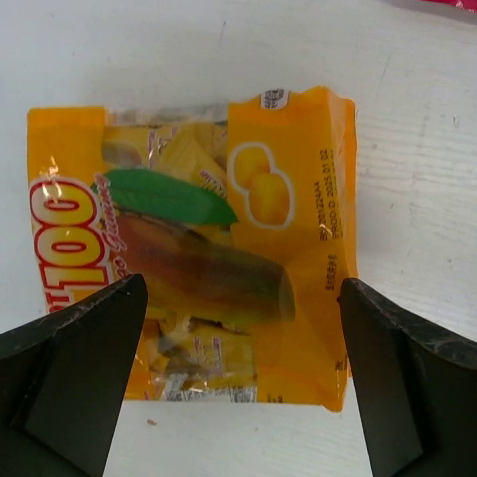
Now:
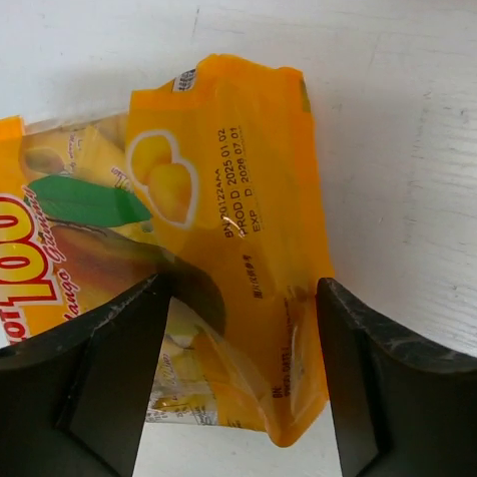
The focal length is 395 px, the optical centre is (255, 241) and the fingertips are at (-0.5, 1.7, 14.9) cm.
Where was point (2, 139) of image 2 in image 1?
[81, 126]
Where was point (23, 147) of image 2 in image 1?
[103, 137]
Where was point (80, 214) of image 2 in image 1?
[160, 209]
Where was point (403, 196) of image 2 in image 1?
[409, 187]
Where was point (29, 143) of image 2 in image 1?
[108, 134]
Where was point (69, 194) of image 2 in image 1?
[154, 189]
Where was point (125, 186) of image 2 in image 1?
[213, 189]
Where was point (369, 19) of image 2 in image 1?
[381, 42]
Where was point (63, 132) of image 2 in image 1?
[143, 129]
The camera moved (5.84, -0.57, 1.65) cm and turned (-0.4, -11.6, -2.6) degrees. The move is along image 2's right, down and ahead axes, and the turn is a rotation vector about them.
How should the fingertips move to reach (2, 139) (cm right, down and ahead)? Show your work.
Same point in image 1: (81, 126)
Lens distortion: small
With the camera's turn undone = (81, 126) rotated by (0.4, 11.6, 2.6) degrees = (174, 125)
Shift in x = 174 - 2 = 172 px
Pixels from centre = 174 - 255 = -81 px
Depth = (focal length · move right - pixels from centre · move ahead) / shift = (395 · 5.84 - (-81) · 1.65) / 172 = (2306.8 - (-133.65)) / 172 = 2440.45 / 172 = 14.2 cm
Right of the camera = (x - centre x) · depth / focal length = (2 - 255) · 14.2 / 395 = -9.1 cm
Down from the camera = (y - centre y) · depth / focal length = (139 - 241) · 14.2 / 395 = -3.7 cm
From the fingertips = (right, down, depth) - fingertips = (-9.1, -3.7, 14.2) - (-0.5, 1.7, 14.9) = (-8.6, -5.4, -0.7) cm
Would the fingertips close on that exact spot? no
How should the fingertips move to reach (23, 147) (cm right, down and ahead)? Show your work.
Same point in image 1: (103, 137)
Lens distortion: small
With the camera's turn undone = (103, 137) rotated by (0.4, 11.6, 2.6) degrees = (194, 135)
Shift in x = 194 - 23 = 171 px
Pixels from centre = 194 - 255 = -61 px
Depth = (focal length · move right - pixels from centre · move ahead) / shift = (395 · 5.84 - (-61) · 1.65) / 171 = (2306.8 - (-100.65)) / 171 = 2407.45 / 171 = 14.1 cm
Right of the camera = (x - centre x) · depth / focal length = (23 - 255) · 14.1 / 395 = -8.3 cm
Down from the camera = (y - centre y) · depth / focal length = (147 - 241) · 14.1 / 395 = -3.4 cm
From the fingertips = (right, down, depth) - fingertips = (-8.3, -3.4, 14.1) - (-0.5, 1.7, 14.9) = (-7.8, -5.1, -0.8) cm
Would the fingertips close on that exact spot? no
